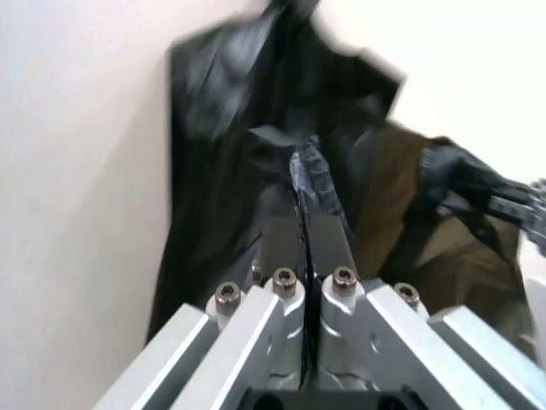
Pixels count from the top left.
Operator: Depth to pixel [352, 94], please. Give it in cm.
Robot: 37.5 centimeters
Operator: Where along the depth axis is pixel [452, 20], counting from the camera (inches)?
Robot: 19.2 inches
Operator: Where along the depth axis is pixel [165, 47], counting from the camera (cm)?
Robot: 31.6 centimeters
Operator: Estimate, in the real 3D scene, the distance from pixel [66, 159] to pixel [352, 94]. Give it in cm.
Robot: 35.1 centimeters
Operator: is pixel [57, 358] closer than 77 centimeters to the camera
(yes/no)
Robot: yes
